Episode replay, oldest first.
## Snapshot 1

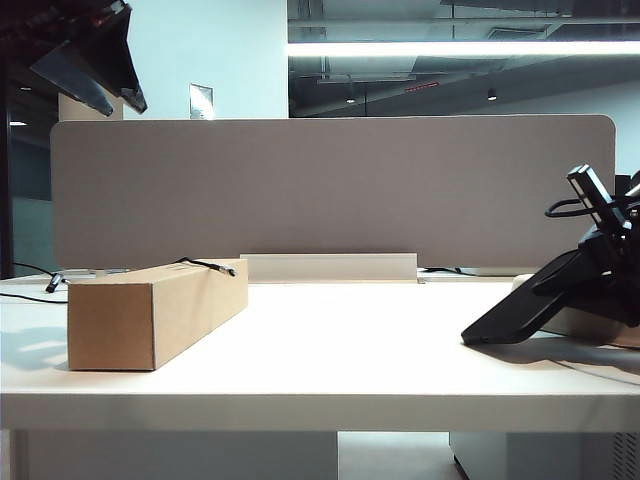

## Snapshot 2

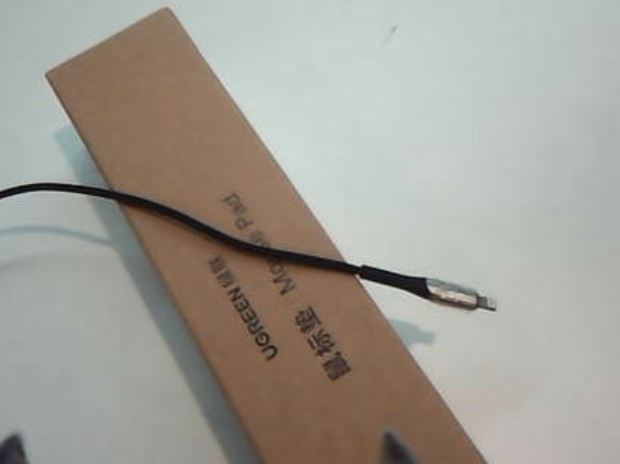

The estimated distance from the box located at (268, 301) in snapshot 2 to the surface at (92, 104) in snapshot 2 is 4.8 in.
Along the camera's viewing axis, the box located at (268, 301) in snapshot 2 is 10.6 in out.
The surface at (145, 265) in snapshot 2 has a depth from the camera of 13.6 in.
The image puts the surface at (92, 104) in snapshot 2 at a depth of 11.9 in.
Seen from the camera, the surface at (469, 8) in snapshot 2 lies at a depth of 15.4 in.
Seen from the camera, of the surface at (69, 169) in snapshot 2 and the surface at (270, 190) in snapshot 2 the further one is the surface at (69, 169) in snapshot 2.
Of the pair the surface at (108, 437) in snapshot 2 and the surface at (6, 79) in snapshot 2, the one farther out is the surface at (6, 79) in snapshot 2.
